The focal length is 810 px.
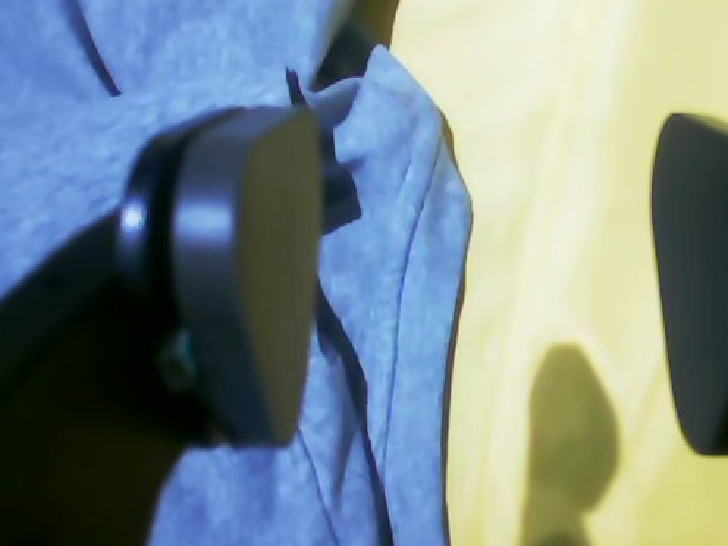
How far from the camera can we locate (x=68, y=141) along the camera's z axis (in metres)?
0.281

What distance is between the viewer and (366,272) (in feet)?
0.833

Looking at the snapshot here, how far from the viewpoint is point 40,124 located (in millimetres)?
287

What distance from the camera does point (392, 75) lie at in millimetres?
261

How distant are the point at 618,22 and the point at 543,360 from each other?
0.116 m

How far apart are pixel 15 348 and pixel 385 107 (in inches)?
7.55

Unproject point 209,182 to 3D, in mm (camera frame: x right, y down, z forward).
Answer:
(-15, -9, 84)

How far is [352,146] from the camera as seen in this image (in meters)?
0.254

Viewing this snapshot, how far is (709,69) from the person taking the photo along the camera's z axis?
24.9cm

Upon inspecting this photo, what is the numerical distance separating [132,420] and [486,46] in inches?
8.29

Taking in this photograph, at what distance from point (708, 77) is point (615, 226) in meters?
0.059

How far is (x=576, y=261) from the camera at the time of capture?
0.254m

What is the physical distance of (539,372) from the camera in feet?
0.826

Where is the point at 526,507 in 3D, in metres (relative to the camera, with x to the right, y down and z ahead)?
(0.051, 0.071, 0.249)

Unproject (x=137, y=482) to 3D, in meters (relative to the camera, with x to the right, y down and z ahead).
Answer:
(-0.023, 0.021, 0.090)

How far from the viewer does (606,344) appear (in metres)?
0.248

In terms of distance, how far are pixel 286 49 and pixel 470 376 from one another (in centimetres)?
12.3

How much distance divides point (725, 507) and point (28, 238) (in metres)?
0.237
